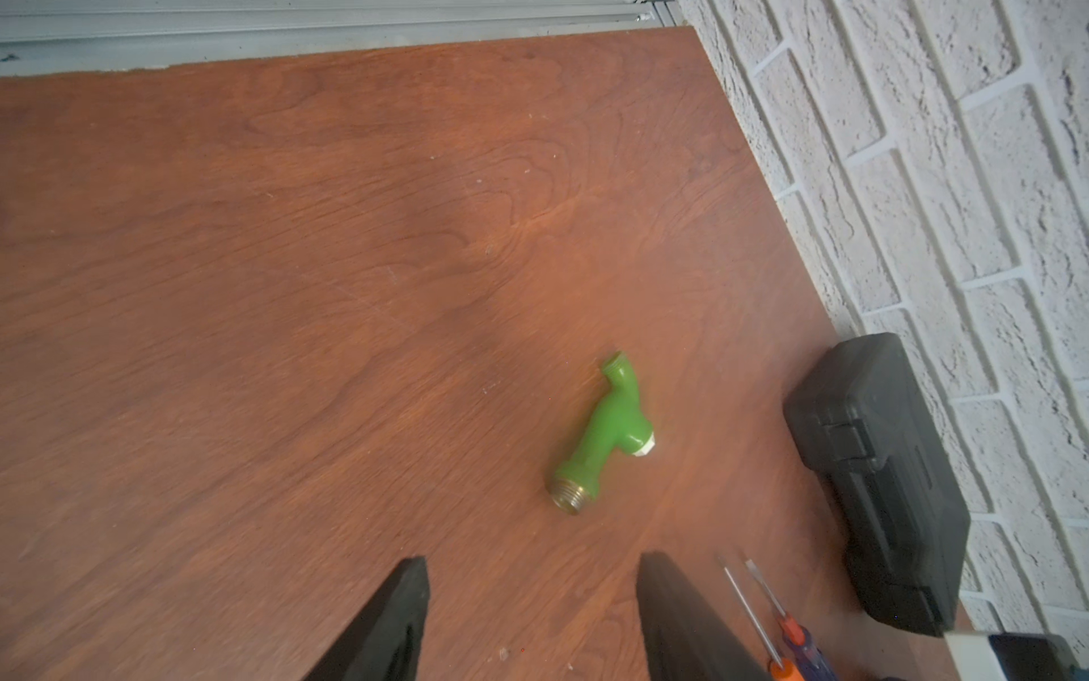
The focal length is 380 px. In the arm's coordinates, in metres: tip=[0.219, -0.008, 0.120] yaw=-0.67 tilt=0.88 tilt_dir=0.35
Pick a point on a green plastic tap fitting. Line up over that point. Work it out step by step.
Green plastic tap fitting: pixel (618, 429)
Spot straight below the gripper: (414, 507)
Error right in the picture ≈ 0.117 m
Error up in the picture ≈ 0.037 m
Picture right, in the arm's axes = (cos(yaw), sin(yaw)) = (cos(-0.67), sin(-0.67)) = (0.784, -0.621)
Picture up, in the arm's axes = (-sin(yaw), cos(yaw)) = (0.621, 0.784)
Move = error right · picture right + error up · picture up = 0.117 · (0.784, -0.621) + 0.037 · (0.621, 0.784) = (0.115, -0.044) m
Goal = tip + move = (0.219, -0.008) + (0.115, -0.044) = (0.334, -0.052) m
Distance to move = √(0.115² + (-0.044)²) = 0.123 m
Lined up to begin with (within 0.02 m)? 0.123 ≥ 0.02, so no
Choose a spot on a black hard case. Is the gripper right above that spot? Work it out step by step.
Black hard case: pixel (860, 421)
Spot straight below the gripper: (414, 507)
Error right in the picture ≈ 0.374 m
Error up in the picture ≈ 0.046 m
Picture right, in the arm's axes = (cos(yaw), sin(yaw)) = (cos(-0.67), sin(-0.67)) = (0.784, -0.621)
Picture up, in the arm's axes = (-sin(yaw), cos(yaw)) = (0.621, 0.784)
Move = error right · picture right + error up · picture up = 0.374 · (0.784, -0.621) + 0.046 · (0.621, 0.784) = (0.322, -0.196) m
Goal = tip + move = (0.219, -0.008) + (0.322, -0.196) = (0.541, -0.204) m
Distance to move = √(0.322² + (-0.196)²) = 0.377 m
Lined up (within 0.02 m)? 0.377 ≥ 0.02, so no
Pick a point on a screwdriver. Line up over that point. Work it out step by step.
Screwdriver: pixel (784, 618)
Spot straight below the gripper: (414, 507)
Error right in the picture ≈ 0.315 m
Error up in the picture ≈ -0.106 m
Picture right, in the arm's axes = (cos(yaw), sin(yaw)) = (cos(-0.67), sin(-0.67)) = (0.784, -0.621)
Picture up, in the arm's axes = (-sin(yaw), cos(yaw)) = (0.621, 0.784)
Move = error right · picture right + error up · picture up = 0.315 · (0.784, -0.621) + (-0.106) · (0.621, 0.784) = (0.181, -0.279) m
Goal = tip + move = (0.219, -0.008) + (0.181, -0.279) = (0.400, -0.287) m
Distance to move = √(0.181² + (-0.279)²) = 0.333 m
Lined up to begin with (within 0.02 m)? 0.333 ≥ 0.02, so no
